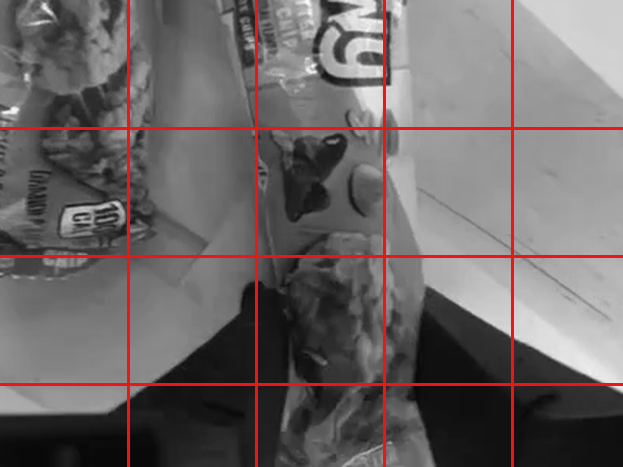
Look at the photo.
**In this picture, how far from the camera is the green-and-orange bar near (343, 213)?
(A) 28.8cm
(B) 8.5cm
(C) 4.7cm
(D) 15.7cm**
B

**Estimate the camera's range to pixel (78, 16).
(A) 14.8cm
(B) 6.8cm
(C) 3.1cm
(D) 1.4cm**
B

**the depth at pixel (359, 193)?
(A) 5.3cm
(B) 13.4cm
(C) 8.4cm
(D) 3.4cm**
C

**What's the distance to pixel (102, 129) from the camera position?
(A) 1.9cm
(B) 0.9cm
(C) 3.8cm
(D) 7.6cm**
D

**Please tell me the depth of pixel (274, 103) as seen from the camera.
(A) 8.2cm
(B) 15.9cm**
A

